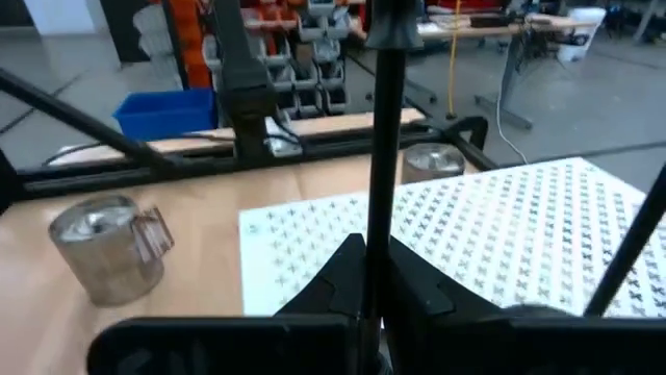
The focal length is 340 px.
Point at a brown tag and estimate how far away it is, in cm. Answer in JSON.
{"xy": [153, 239], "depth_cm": 34.9}
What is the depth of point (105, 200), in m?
0.35
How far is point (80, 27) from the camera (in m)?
4.35
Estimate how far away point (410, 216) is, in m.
0.26
